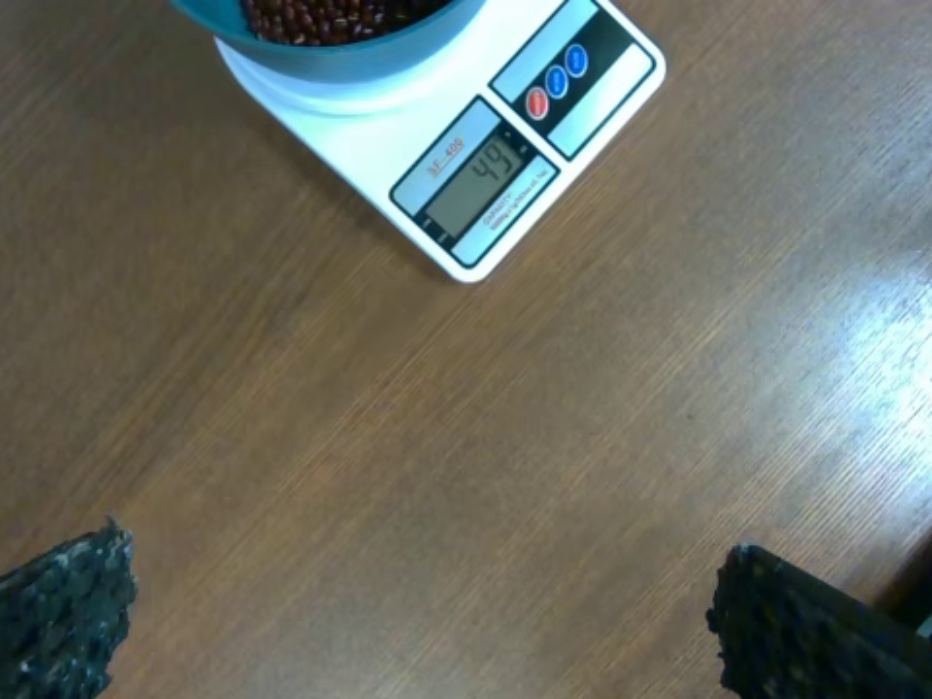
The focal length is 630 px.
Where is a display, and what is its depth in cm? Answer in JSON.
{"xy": [492, 171], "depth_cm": 31.0}
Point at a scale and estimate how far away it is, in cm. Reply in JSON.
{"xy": [461, 138], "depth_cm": 30.9}
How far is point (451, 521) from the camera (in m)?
0.319
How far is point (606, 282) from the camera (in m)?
0.323
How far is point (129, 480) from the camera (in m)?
0.326
